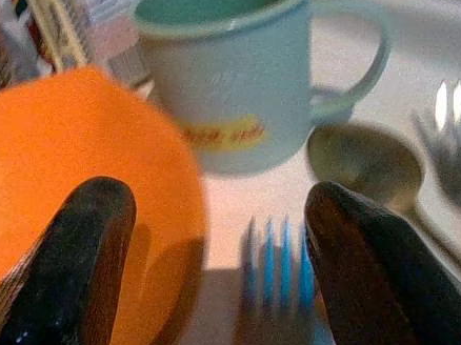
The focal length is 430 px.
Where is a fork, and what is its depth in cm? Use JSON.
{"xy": [275, 259], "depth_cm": 16.6}
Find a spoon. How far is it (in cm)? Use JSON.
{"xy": [365, 159], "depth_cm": 19.3}
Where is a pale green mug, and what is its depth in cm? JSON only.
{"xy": [233, 68], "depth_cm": 17.1}
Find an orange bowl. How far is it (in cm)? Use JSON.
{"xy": [1, 227], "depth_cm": 20.2}
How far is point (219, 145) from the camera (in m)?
0.20
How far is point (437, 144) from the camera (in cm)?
19.2
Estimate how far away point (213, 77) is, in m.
0.17
